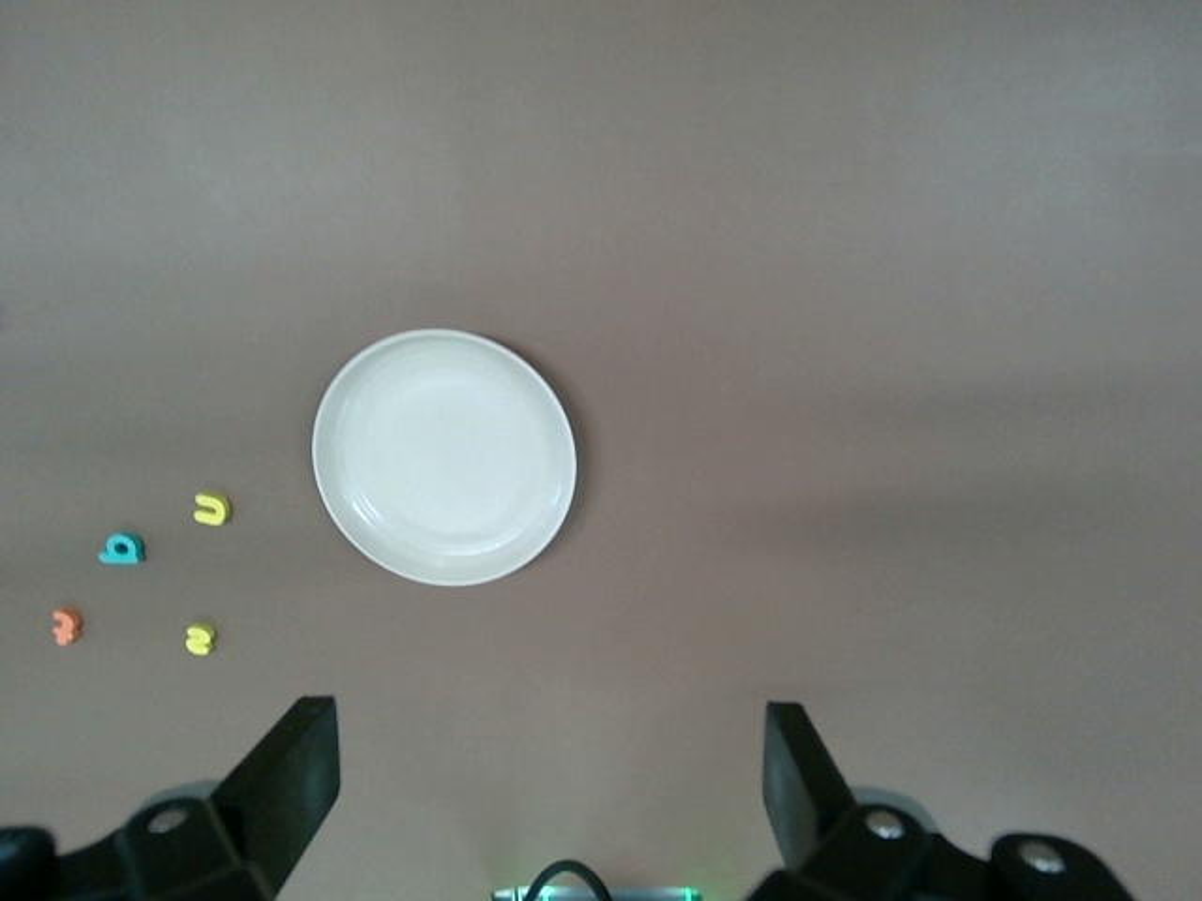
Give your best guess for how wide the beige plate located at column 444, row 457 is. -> roughly 20.1 centimetres
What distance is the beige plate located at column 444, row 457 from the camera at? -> 56.3 centimetres.
